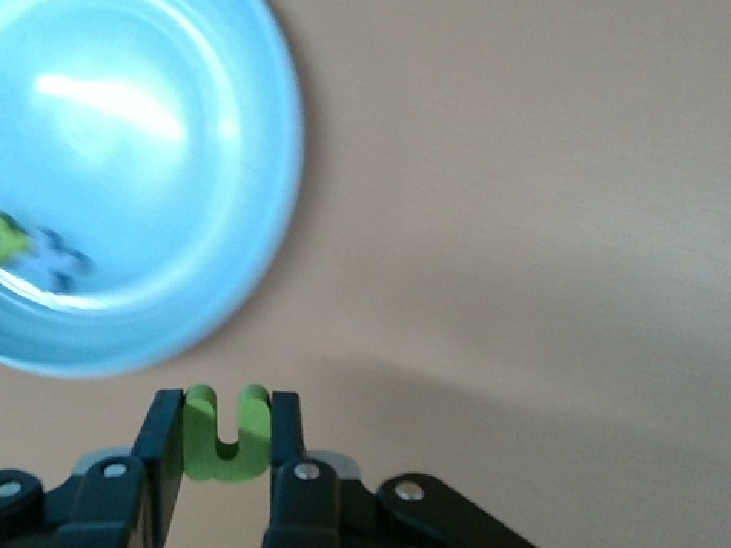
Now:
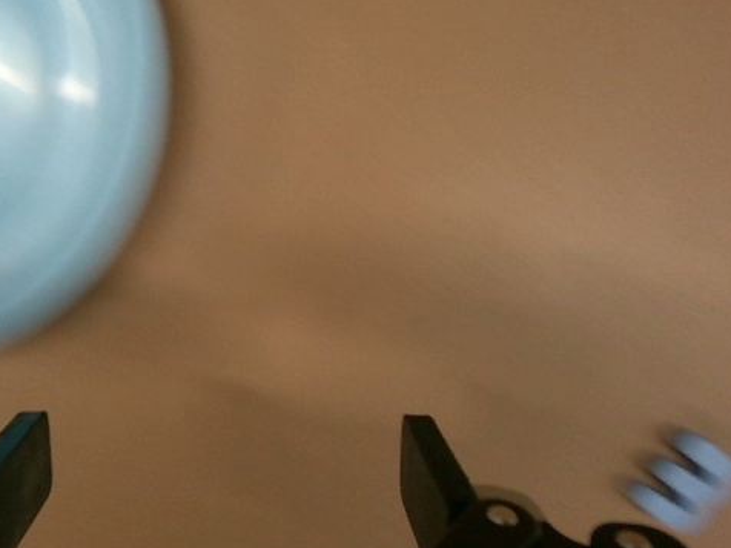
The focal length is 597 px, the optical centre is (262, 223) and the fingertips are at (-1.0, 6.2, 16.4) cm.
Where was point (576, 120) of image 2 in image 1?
[702, 155]
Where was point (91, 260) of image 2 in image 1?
[243, 293]
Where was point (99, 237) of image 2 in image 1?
[249, 273]
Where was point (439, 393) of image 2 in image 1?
[569, 407]
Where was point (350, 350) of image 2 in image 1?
[478, 365]
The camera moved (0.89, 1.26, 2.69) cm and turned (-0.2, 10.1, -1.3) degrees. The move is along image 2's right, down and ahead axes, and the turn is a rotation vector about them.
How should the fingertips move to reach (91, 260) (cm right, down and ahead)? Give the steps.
In image 1: (243, 293)
Lens distortion: small
Corrected for the turn = (243, 293) rotated by (0.2, -10.1, 1.3) degrees = (134, 291)
Parallax in x = 134 − 91 = 43 px
Pixels from centre = 134 − 262 = -128 px
Depth = (focal length × move right − pixels from centre × move ahead) ÷ parallax = (597 × 0.89 − (-128) × 2.69) ÷ 43 = (531.33 − (-344.32)) ÷ 43 = 875.65 ÷ 43 = 20.4 cm
Right of the camera = (x − centre x) × depth ÷ focal length = (91 − 262) × 20.4 ÷ 597 = -5.8 cm
Down from the camera = (y − centre y) × depth ÷ focal length = (260 − 223) × 20.4 ÷ 597 = 1.3 cm
Offset = (right, down, depth) − fingertips = (-5.8, 1.3, 20.4) − (-1.0, 6.2, 16.4) = (-4.8, -4.9, 4.0) cm
Is that point where the fingertips would close? no
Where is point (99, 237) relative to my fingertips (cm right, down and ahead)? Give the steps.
In image 1: (249, 273)
Lens distortion: small
Corrected for the turn = (249, 273) rotated by (0.2, -10.1, 1.3) degrees = (141, 270)
Parallax in x = 141 − 99 = 42 px
Pixels from centre = 141 − 262 = -121 px
Depth = (focal length × move right − pixels from centre × move ahead) ÷ parallax = (597 × 0.89 − (-121) × 2.69) ÷ 42 = (531.33 − (-325.49)) ÷ 42 = 856.82 ÷ 42 = 20.4 cm
Right of the camera = (x − centre x) × depth ÷ focal length = (99 − 262) × 20.4 ÷ 597 = -5.6 cm
Down from the camera = (y − centre y) × depth ÷ focal length = (237 − 223) × 20.4 ÷ 597 = 0.5 cm
Offset = (right, down, depth) − fingertips = (-5.6, 0.5, 20.4) − (-1.0, 6.2, 16.4) = (-4.6, -5.7, 4.0) cm
Is that point where the fingertips would close? no
